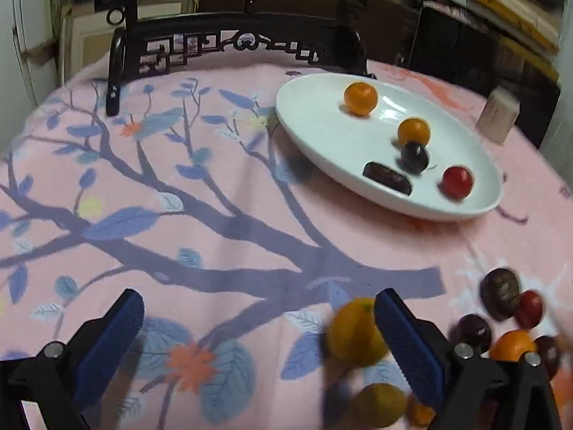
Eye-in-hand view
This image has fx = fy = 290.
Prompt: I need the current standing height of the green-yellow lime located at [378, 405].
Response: 1.7 centimeters

